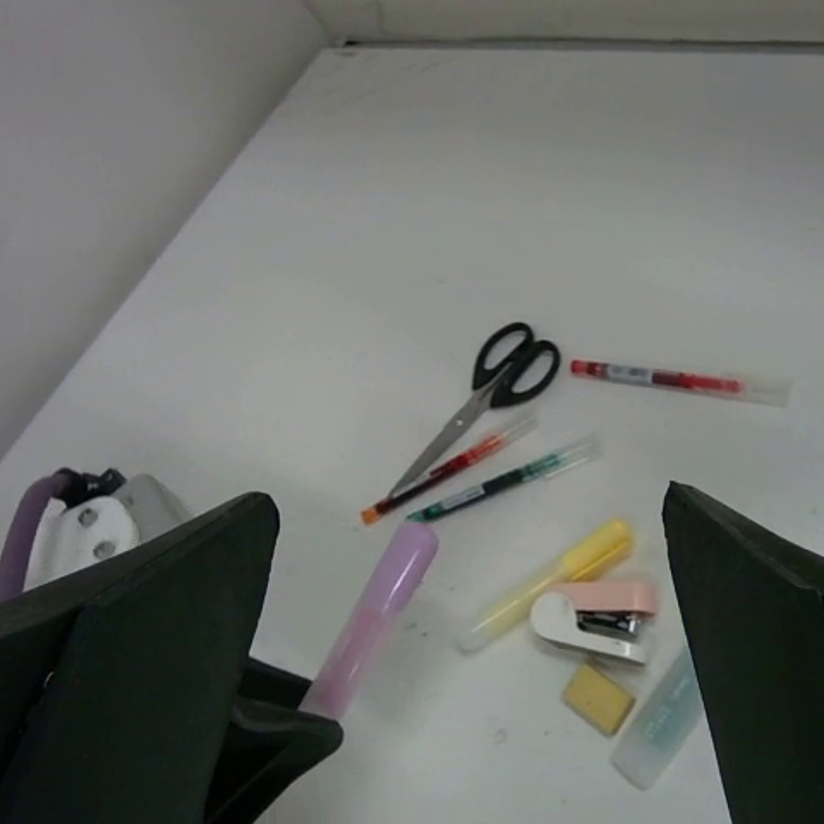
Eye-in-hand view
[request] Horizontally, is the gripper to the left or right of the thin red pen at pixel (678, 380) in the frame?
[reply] left
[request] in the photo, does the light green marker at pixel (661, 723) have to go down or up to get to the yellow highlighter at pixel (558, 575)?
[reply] up
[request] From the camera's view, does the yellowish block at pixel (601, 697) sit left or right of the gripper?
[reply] right
